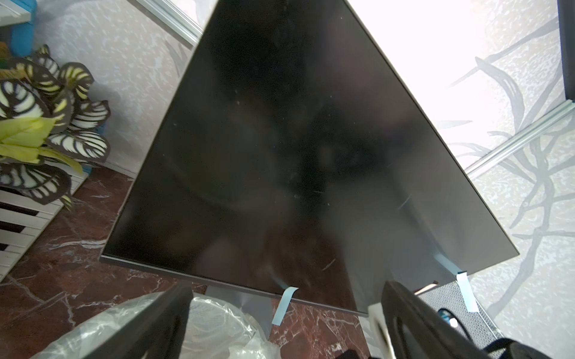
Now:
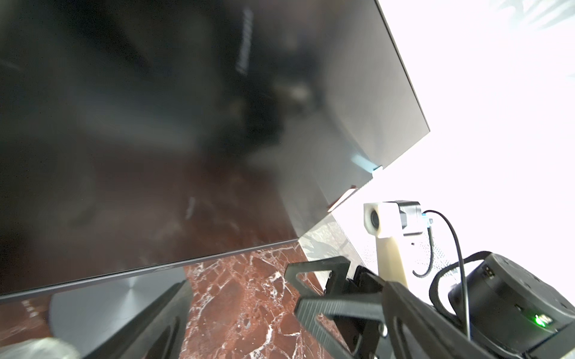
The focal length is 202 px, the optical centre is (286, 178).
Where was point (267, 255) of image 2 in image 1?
[331, 322]
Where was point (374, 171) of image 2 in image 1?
[458, 275]
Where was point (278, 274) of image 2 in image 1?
[338, 346]
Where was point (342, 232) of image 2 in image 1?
hidden
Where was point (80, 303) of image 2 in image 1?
hidden
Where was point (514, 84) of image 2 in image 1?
out of view
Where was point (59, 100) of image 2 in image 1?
[330, 213]
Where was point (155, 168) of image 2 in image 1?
[334, 241]
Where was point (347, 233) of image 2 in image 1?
hidden
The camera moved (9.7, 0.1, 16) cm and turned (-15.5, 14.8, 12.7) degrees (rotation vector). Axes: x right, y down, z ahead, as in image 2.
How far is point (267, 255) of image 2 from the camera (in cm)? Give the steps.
In image 1: (331, 322)
Lens distortion: small, but non-square pixels can throw off triangulation
Estimated depth ≈ 66.0 cm
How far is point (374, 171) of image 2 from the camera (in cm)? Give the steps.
In image 1: (458, 275)
Lens distortion: small, but non-square pixels can throw off triangulation
Estimated depth ≈ 37.5 cm
